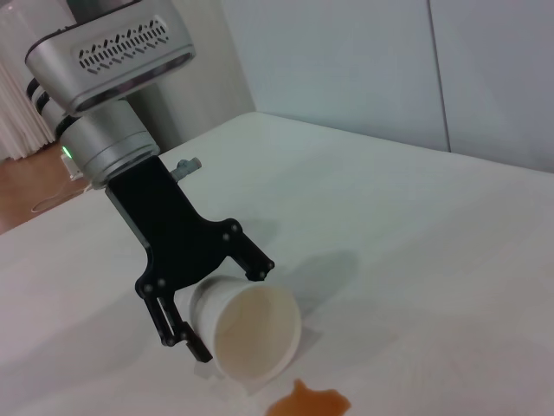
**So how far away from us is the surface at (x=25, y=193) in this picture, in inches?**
101.8 inches.

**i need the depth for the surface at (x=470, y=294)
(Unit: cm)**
40.8 centimetres.

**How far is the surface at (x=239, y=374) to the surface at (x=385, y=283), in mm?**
147 millimetres.

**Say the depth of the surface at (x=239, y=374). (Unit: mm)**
381 millimetres.

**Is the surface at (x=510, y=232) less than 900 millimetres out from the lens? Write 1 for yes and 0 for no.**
1

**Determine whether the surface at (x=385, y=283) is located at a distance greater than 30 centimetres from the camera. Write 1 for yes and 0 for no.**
1

